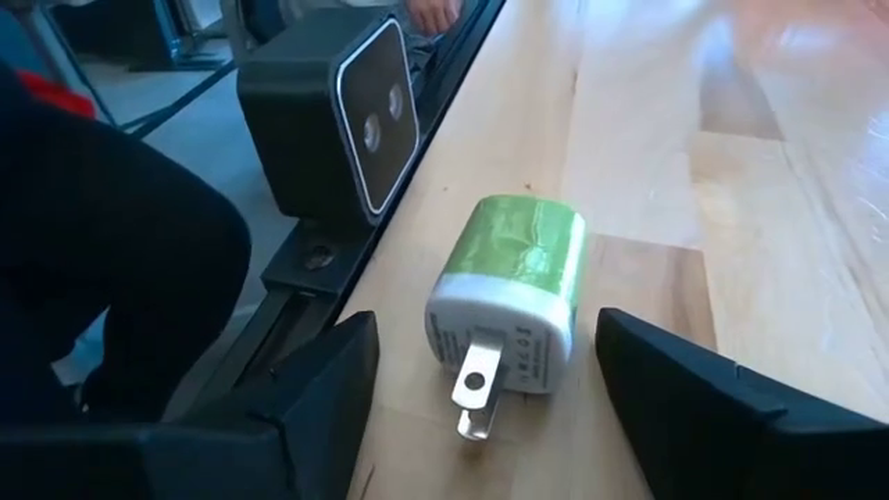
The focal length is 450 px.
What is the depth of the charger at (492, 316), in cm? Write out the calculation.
Real span ≈ 2.8 cm
Edge pixels: (425, 308), (573, 327)
Span in pixels = √((573 − 425)² + (327 − 308)²) = 149 px
Depth = focal length × real span ÷ span in pixels = 450 × 2.8 ÷ 149 = 8.5 cm
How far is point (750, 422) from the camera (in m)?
0.060
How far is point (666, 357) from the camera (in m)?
0.079
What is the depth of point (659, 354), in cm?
8.1
